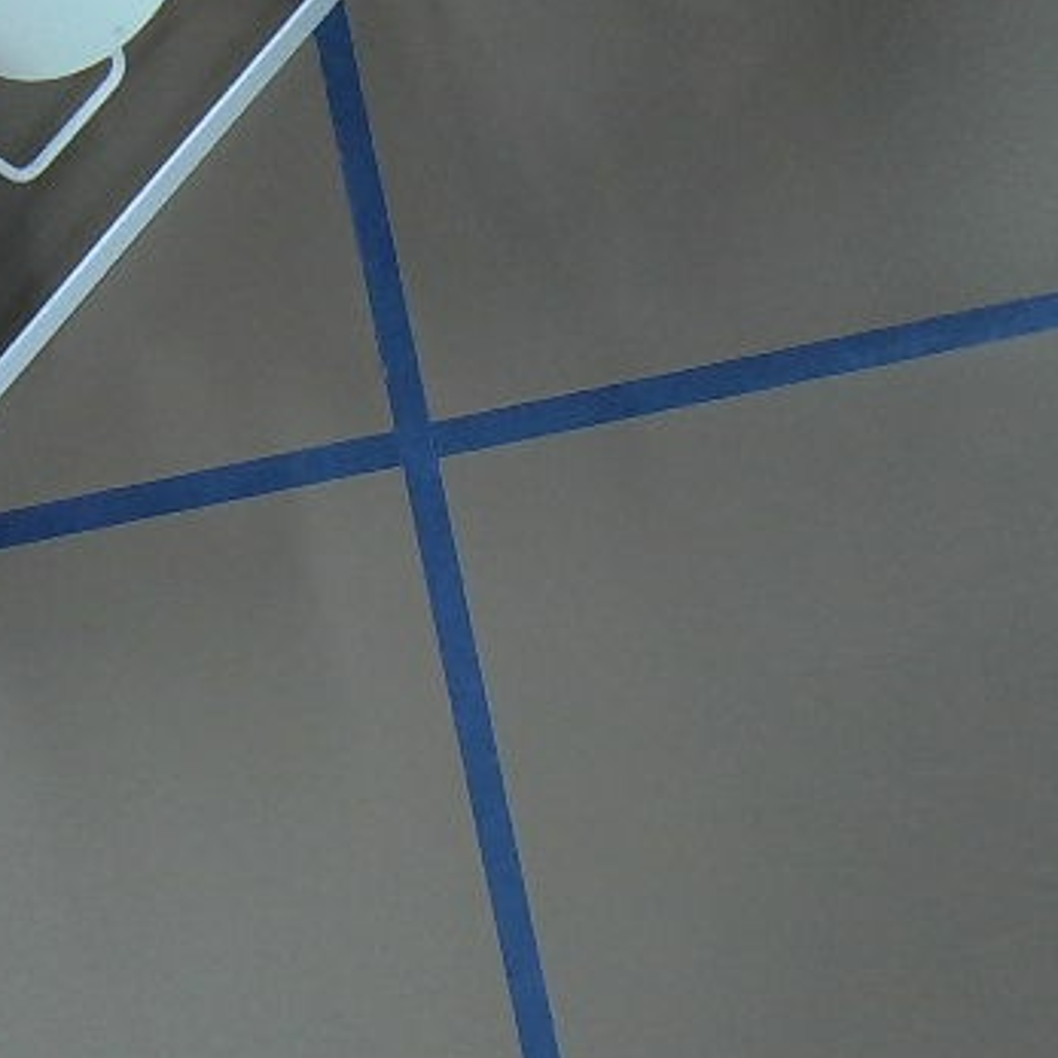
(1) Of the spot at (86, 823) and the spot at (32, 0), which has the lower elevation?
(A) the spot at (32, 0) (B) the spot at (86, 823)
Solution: B
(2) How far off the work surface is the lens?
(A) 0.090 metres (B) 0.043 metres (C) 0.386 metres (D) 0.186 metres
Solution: C
